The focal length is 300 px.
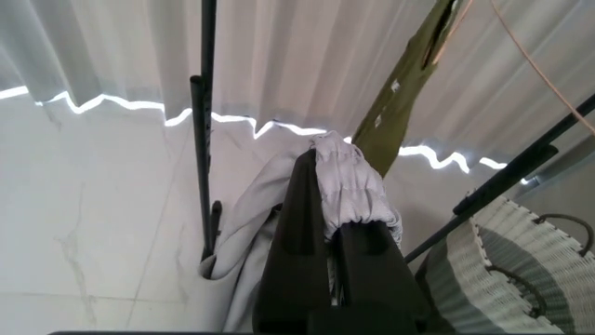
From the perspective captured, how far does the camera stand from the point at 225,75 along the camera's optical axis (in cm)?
131.0

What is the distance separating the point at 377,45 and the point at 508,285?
3.041 ft

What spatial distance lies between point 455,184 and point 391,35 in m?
0.881

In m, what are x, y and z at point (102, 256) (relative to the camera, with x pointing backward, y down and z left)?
(-1.005, 0.283, 0.631)

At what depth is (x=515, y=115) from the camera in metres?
1.456

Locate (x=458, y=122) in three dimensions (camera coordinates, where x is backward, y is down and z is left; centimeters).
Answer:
(-151.9, -24.5, -83.4)

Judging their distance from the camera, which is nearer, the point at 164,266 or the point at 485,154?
the point at 164,266

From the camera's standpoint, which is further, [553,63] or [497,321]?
[553,63]

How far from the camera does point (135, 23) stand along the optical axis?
1130 millimetres

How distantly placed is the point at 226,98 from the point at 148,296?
0.873 metres

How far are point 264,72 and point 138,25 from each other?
0.499 meters

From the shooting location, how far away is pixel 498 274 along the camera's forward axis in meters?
0.756

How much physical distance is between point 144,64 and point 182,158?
0.424m

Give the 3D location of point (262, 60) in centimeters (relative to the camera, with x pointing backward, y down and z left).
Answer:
(-122.6, -44.8, 12.4)

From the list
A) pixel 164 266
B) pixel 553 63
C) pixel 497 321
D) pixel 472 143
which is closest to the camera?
pixel 497 321

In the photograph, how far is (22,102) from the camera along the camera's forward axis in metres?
1.284

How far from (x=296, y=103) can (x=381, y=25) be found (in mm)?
508

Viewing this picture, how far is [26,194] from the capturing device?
42.13 inches

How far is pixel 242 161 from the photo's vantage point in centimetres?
137.9

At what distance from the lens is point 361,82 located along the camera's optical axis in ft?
4.403

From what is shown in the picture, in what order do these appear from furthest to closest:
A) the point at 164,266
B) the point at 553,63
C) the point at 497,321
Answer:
the point at 553,63 > the point at 164,266 > the point at 497,321

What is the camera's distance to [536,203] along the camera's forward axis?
153.2 cm
